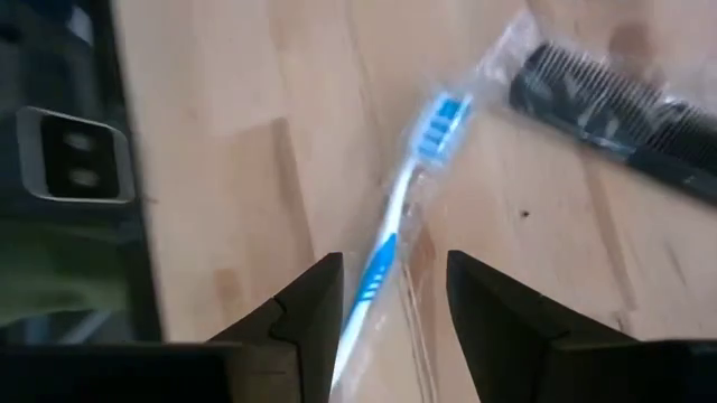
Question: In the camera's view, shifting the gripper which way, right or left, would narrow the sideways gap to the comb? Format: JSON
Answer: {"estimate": "right"}

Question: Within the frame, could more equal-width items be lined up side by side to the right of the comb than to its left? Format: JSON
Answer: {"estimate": "no"}

